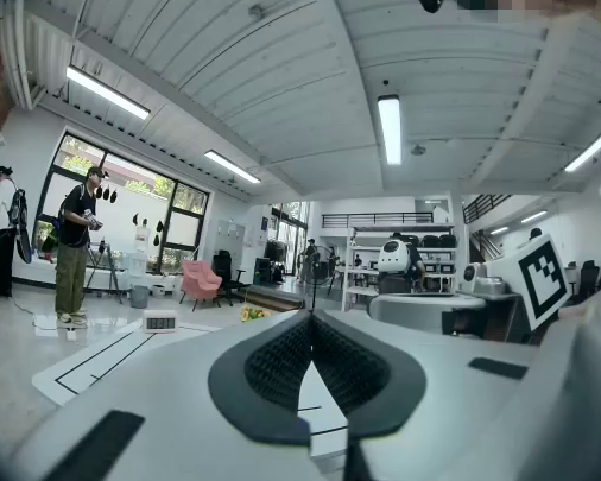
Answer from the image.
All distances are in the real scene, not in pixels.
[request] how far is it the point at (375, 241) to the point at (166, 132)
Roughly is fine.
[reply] About 427 cm.
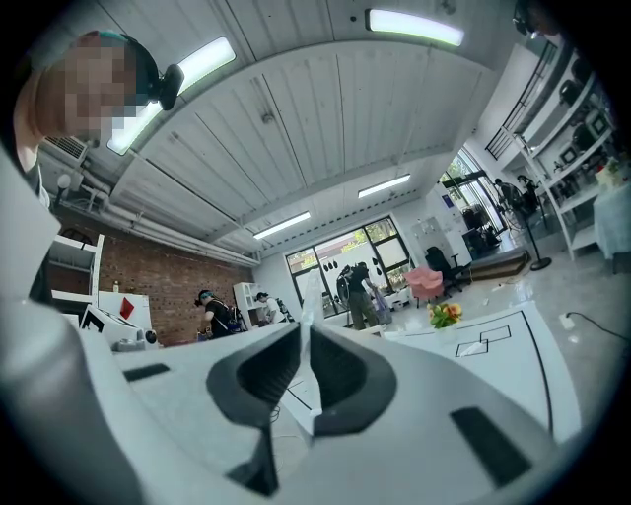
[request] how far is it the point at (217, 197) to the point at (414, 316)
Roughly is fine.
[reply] About 400 cm.
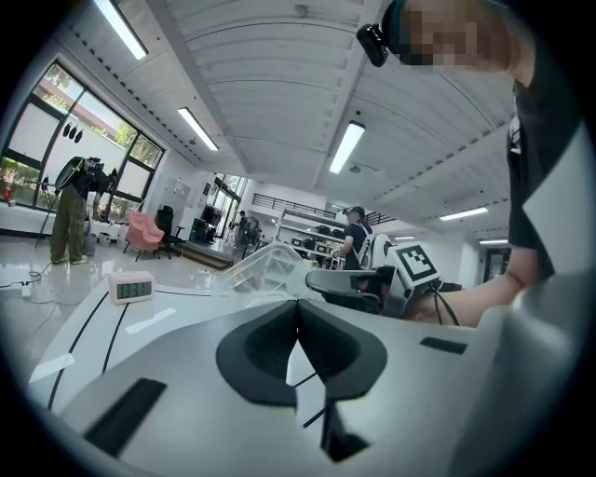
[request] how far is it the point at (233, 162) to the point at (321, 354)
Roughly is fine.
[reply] About 443 cm.
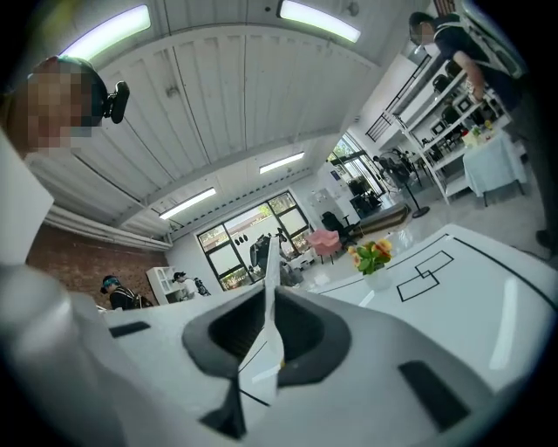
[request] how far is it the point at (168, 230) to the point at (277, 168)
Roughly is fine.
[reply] About 353 cm.
